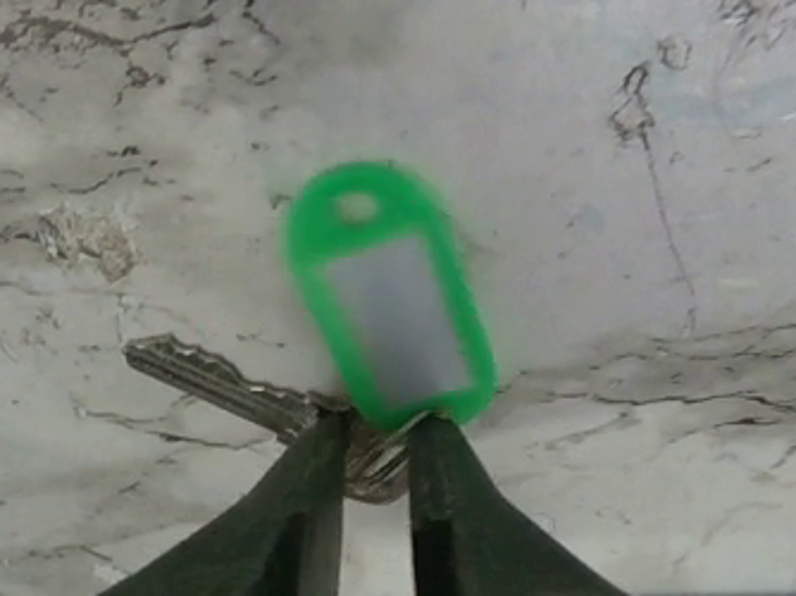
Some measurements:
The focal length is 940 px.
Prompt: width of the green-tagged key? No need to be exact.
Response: 2 cm

